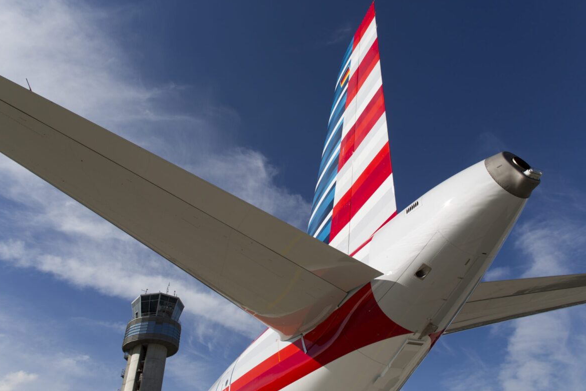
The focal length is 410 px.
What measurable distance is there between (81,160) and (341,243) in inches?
161

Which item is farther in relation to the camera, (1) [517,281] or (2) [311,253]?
(1) [517,281]

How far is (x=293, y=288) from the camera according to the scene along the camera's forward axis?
12.2 ft

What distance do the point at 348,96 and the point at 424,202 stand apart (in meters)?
4.65

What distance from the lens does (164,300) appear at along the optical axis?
60.8m

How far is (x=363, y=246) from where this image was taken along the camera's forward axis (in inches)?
187

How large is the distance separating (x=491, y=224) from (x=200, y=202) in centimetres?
243

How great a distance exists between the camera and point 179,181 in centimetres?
309

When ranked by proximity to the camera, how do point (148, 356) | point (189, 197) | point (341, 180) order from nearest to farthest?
1. point (189, 197)
2. point (341, 180)
3. point (148, 356)

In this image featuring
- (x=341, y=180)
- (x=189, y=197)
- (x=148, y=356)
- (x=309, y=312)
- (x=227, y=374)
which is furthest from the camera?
(x=148, y=356)

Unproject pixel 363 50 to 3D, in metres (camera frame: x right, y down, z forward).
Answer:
(1.38, -2.85, 8.10)

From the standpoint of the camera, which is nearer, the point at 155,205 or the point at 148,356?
the point at 155,205

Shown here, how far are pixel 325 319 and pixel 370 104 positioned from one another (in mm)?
4141

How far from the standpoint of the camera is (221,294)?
386 centimetres

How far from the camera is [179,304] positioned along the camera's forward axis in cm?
6270

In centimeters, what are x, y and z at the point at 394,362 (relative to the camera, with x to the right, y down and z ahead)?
(93, 153, 380)

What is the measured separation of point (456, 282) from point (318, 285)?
1225 millimetres

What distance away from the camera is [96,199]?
128 inches

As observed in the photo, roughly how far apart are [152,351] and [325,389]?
193 feet

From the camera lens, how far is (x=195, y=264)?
3.56 m

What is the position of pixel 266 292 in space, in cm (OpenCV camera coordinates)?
(-24, 87, 373)

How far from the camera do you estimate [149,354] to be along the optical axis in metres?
55.5

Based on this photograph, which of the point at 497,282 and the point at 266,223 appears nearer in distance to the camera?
the point at 266,223
